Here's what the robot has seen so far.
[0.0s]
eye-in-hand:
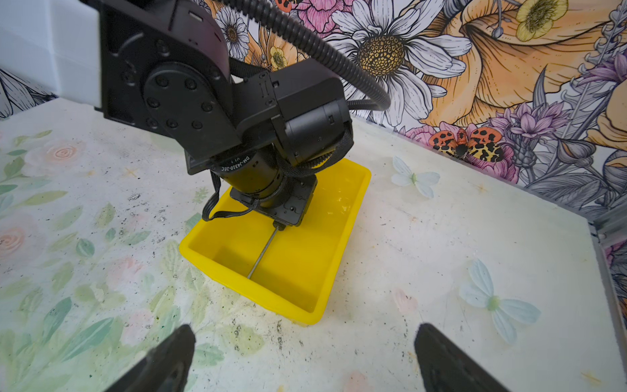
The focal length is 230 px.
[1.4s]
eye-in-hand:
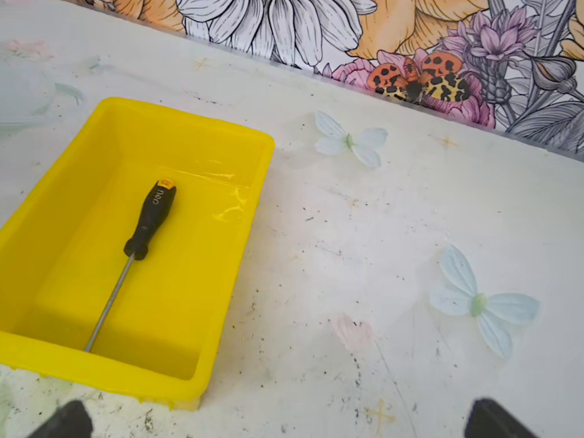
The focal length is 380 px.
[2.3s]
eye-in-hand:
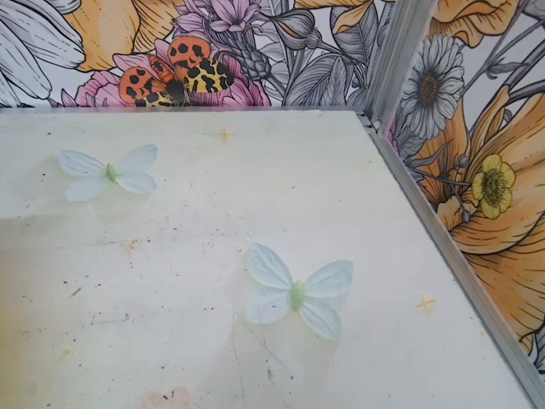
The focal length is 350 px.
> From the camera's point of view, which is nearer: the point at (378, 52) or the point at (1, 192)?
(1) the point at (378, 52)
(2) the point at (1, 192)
2
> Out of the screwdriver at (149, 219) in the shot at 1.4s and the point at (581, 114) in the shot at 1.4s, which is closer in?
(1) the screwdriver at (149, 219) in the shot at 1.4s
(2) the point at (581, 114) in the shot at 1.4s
1
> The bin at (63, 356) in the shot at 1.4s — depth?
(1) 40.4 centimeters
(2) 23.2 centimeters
2
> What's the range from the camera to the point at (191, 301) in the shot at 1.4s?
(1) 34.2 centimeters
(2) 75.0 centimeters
1
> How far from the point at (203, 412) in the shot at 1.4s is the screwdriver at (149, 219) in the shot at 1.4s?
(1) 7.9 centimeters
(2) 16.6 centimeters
2
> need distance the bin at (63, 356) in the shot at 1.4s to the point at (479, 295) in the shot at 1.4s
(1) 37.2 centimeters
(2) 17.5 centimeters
1
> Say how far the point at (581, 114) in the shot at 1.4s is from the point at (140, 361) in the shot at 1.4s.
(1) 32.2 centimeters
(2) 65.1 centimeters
2
